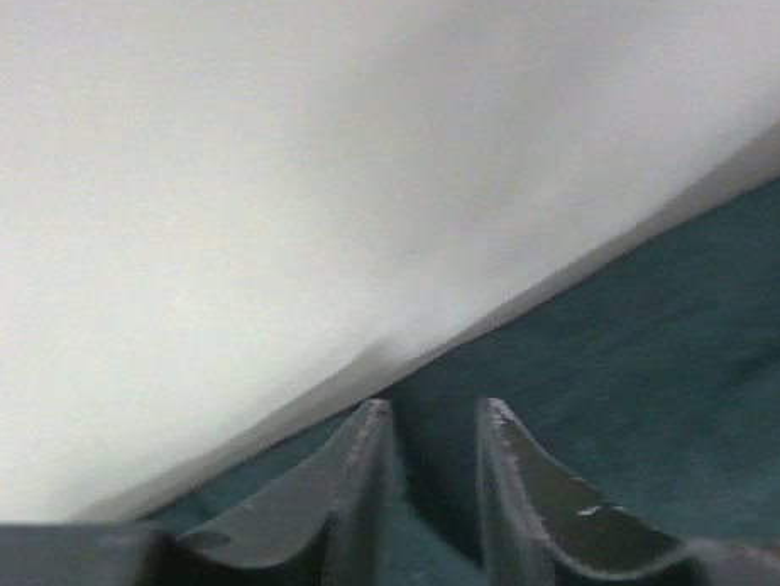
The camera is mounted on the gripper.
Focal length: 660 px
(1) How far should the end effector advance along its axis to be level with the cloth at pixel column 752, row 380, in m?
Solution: around 0.027 m
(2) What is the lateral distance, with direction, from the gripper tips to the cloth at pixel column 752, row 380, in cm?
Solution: 8.9 cm right
